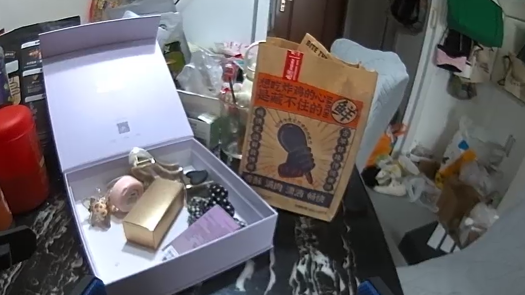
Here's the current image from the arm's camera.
The width of the brown paper bag at (311, 100) is 14.8 centimeters.
The 3D distance between the gold carton at (157, 209) and the brown paper bag at (311, 100) comes to 23.8 centimeters.
The scene depth at the brown paper bag at (311, 100) is 35.7 centimeters.
